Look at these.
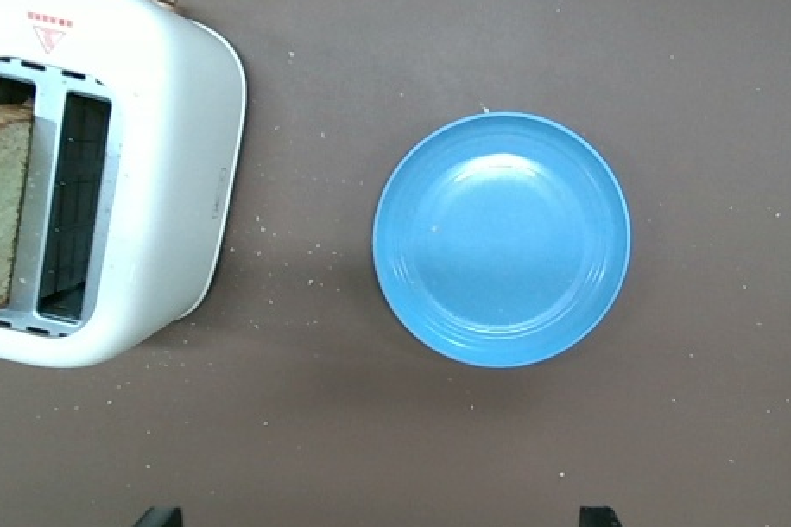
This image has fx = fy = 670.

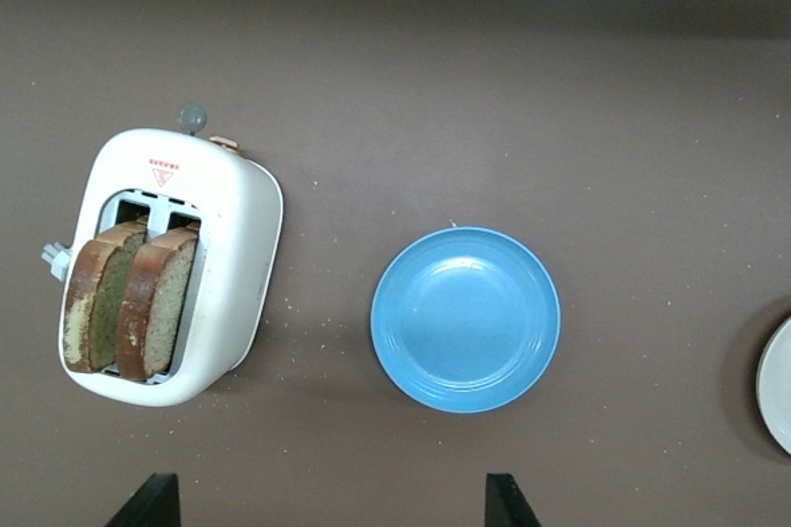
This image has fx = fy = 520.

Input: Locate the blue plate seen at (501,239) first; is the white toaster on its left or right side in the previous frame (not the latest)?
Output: Left.
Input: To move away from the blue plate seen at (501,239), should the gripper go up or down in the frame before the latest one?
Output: Down.
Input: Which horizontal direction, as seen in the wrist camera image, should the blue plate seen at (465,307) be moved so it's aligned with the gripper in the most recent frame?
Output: Left.
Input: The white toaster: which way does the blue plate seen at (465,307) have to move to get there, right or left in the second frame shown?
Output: Left.
